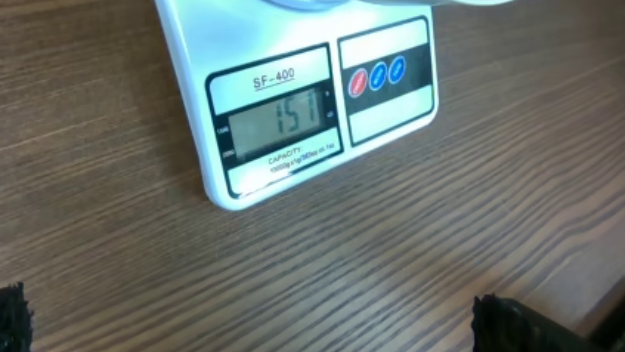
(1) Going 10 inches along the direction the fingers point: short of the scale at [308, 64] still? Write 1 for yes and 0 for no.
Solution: 0
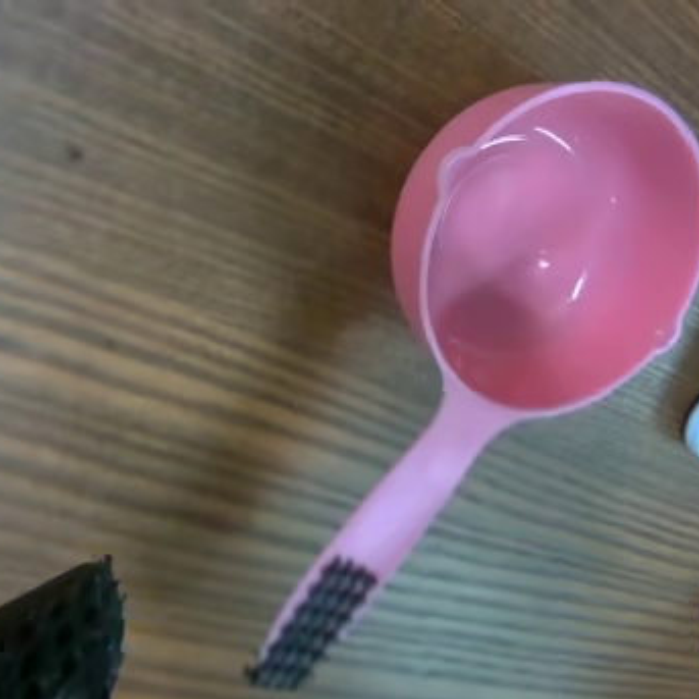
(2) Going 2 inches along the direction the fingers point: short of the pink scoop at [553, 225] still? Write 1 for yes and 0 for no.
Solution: 1
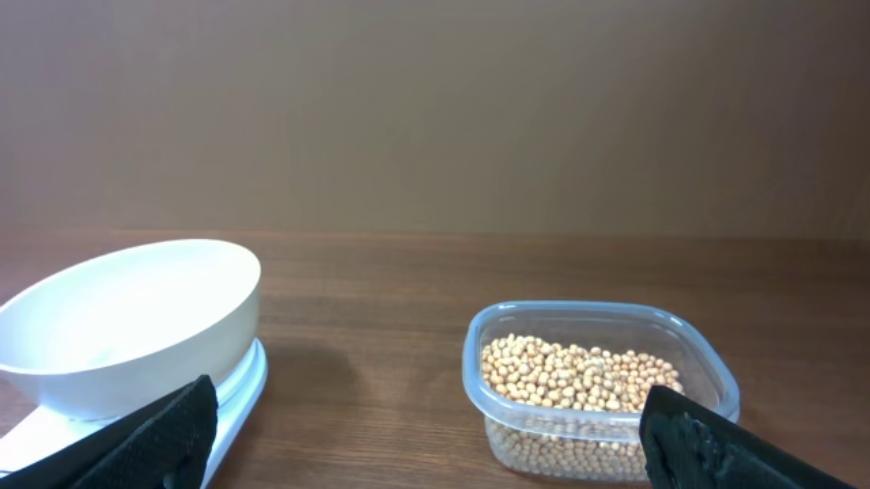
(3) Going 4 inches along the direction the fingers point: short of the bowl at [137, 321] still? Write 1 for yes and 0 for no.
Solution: 1
